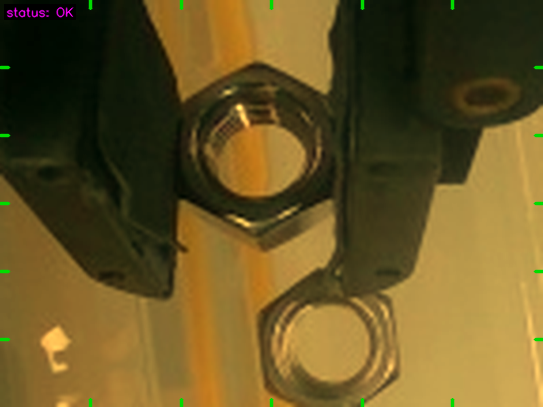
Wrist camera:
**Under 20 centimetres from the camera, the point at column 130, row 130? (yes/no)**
Yes.

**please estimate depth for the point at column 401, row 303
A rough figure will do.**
About 34 centimetres.

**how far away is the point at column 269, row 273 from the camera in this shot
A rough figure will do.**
About 34 centimetres.

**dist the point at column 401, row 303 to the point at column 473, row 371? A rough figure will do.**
About 4 centimetres.

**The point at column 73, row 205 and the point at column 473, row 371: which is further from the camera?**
The point at column 473, row 371.

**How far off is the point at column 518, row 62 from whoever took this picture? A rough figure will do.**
About 7 centimetres.

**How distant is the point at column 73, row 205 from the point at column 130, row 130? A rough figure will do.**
About 1 centimetre.

